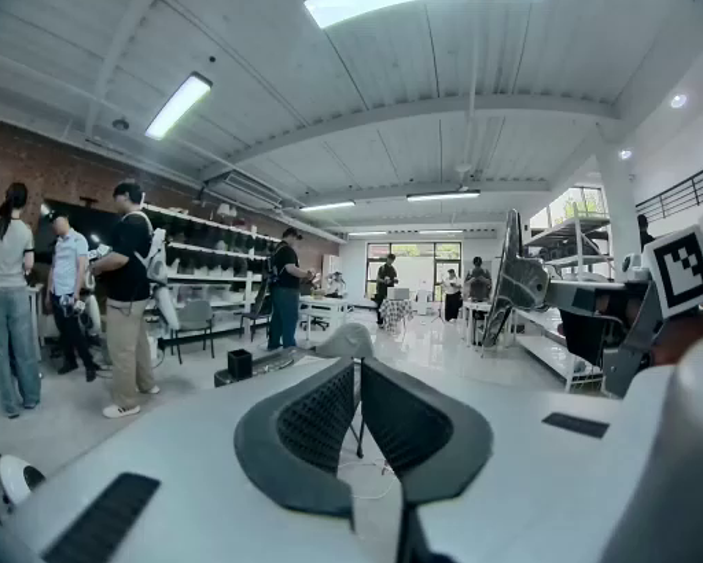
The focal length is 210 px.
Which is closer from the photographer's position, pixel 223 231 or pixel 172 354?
pixel 172 354

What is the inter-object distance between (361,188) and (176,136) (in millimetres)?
3123

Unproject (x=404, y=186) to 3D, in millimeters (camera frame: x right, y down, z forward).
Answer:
(956, -1709, 3420)

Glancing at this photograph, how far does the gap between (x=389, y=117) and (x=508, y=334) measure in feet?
12.424

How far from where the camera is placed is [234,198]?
3.601 meters

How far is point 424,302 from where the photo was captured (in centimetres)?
546.3

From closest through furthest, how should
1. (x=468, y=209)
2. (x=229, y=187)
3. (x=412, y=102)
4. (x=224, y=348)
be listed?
1. (x=412, y=102)
2. (x=224, y=348)
3. (x=229, y=187)
4. (x=468, y=209)

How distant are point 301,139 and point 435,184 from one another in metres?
2.377

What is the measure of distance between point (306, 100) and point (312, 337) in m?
3.575

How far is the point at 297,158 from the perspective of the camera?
8.930 ft

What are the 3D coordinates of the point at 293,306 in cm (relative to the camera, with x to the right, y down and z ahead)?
(-74.2, 33.2, 261.6)

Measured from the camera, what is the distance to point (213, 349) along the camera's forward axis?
2.609 m

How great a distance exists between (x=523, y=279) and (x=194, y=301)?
2.742 metres

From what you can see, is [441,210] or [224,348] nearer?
[224,348]

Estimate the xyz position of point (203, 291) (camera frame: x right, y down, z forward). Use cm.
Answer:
(-221.5, 20.2, 277.8)

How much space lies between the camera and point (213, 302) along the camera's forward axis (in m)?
2.937

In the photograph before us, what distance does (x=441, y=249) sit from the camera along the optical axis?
16.670ft

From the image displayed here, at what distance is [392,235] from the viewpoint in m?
5.387

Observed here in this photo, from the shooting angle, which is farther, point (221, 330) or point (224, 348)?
point (221, 330)

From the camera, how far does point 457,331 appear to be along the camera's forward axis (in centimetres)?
441.4

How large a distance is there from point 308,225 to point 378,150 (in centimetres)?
298.1

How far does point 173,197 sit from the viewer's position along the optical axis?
2.616 metres

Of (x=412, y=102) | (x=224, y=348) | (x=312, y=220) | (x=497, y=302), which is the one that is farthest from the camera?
(x=312, y=220)
